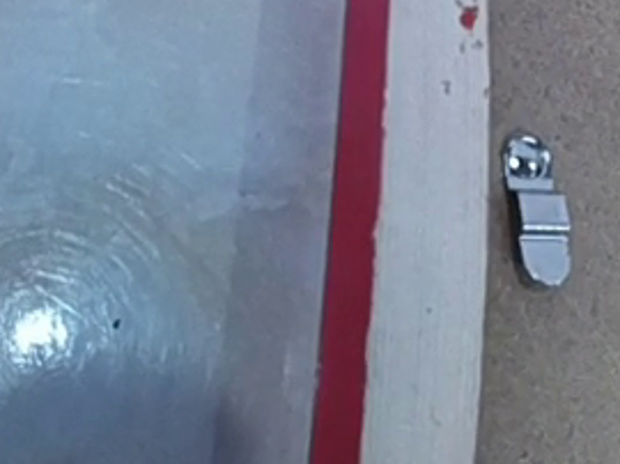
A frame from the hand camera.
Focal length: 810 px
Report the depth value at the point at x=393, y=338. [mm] 103 millimetres
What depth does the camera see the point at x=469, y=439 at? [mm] 104 millimetres
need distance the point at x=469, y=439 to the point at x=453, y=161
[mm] 37 millimetres
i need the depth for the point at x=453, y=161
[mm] 110 millimetres
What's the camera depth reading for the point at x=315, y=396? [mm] 111 millimetres
